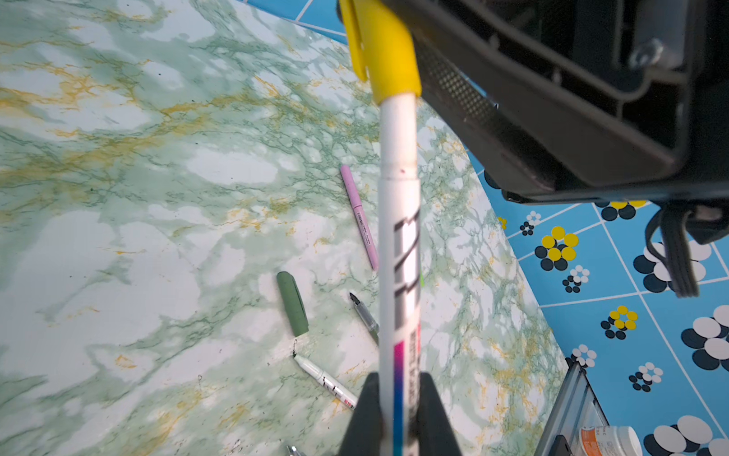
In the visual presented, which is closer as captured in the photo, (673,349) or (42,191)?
(42,191)

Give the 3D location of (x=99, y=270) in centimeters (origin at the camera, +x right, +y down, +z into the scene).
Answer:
(-18.1, 2.6, 23.3)

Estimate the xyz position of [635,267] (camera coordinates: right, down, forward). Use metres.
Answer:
(0.539, 0.074, 0.548)

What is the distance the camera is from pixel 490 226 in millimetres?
628

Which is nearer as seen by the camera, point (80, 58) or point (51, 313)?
point (51, 313)

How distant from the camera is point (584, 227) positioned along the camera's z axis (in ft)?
1.97

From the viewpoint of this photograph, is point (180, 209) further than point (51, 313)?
Yes

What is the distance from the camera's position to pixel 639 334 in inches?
21.87

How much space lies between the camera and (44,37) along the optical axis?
0.27 m

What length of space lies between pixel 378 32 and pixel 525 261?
74.8 centimetres

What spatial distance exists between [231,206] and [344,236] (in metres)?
0.13

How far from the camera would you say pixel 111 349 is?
0.726 feet

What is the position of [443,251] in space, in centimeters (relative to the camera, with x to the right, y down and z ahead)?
(13.4, 3.4, 49.0)

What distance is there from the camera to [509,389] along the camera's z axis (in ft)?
1.49

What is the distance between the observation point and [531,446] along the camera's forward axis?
1.431ft

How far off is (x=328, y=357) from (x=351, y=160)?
0.812ft

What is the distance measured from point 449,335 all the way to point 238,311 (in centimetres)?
28.2

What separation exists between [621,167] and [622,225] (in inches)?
26.47

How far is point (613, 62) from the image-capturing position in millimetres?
64

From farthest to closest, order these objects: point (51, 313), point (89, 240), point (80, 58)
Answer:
1. point (80, 58)
2. point (89, 240)
3. point (51, 313)

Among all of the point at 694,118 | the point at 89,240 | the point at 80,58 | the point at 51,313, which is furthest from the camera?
the point at 80,58

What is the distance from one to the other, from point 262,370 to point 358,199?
0.696 feet

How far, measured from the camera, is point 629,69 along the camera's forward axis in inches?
2.39
